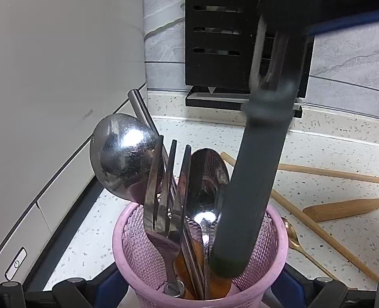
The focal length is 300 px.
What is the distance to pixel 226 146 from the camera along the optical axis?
39.5cm

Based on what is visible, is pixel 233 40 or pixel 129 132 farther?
pixel 233 40

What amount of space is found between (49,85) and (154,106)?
25.4 centimetres

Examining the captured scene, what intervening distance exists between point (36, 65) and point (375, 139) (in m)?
0.454

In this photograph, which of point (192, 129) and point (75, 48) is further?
point (192, 129)

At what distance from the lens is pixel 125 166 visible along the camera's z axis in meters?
0.144

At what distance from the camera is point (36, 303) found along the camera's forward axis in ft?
0.261

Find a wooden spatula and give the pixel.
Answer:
[361, 203]

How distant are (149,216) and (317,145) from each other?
0.339 metres

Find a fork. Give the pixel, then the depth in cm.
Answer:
[166, 238], 12.3 cm

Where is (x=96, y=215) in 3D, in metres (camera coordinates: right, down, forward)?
(-0.095, 0.060, 0.286)

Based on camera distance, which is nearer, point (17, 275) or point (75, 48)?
point (17, 275)

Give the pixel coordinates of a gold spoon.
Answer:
[295, 242]

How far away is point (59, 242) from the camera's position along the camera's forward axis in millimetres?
250

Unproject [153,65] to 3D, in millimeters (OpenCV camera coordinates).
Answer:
(-56, -136, 439)

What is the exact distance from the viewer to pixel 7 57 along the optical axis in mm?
160

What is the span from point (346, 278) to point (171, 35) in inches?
14.68

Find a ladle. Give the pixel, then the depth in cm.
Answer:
[121, 152], 14.4 cm

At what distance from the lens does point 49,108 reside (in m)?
0.219

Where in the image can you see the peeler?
[249,201]

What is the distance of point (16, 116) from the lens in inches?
7.10

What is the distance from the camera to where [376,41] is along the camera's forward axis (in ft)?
1.115

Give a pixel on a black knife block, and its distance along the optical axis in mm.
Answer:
(224,9), 329 mm
